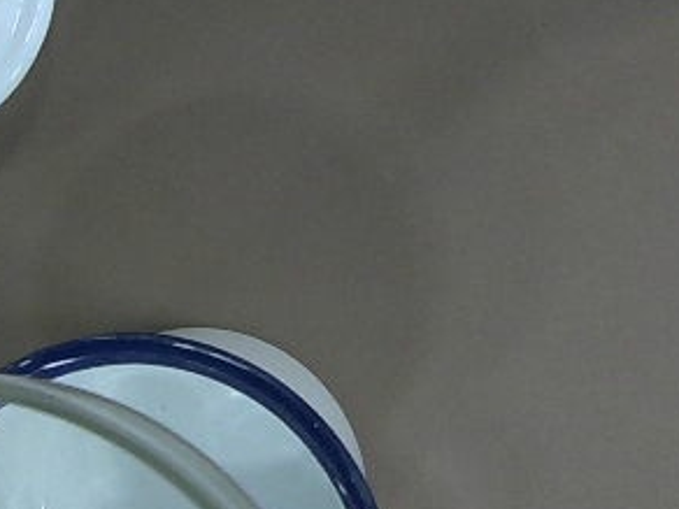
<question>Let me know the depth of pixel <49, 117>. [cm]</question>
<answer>32.4 cm.</answer>
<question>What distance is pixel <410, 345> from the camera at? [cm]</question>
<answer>32.1 cm.</answer>
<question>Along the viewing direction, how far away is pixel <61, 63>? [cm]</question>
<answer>32.4 cm.</answer>
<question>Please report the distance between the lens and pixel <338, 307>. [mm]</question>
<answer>322 mm.</answer>
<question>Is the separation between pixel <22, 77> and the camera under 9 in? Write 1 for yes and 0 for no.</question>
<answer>0</answer>
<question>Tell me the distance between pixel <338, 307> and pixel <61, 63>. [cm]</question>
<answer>11.2 cm.</answer>
